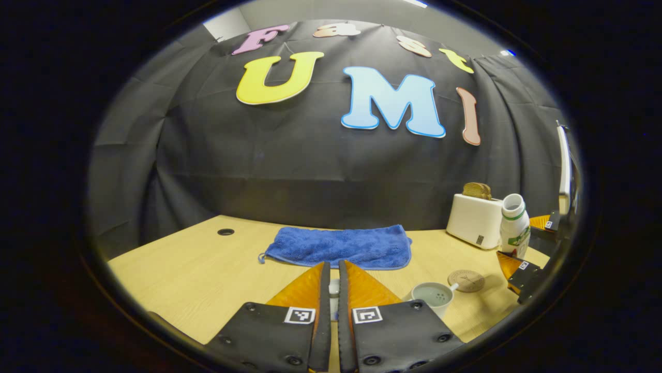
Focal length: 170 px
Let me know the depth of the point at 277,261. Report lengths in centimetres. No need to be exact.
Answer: about 32cm
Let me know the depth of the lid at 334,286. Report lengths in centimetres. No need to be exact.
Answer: about 10cm
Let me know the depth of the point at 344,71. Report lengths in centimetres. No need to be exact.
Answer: about 48cm
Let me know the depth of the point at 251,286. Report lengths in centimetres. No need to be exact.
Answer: about 21cm
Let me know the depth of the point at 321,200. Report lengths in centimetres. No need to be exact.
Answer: about 54cm
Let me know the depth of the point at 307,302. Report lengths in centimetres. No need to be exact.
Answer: about 7cm
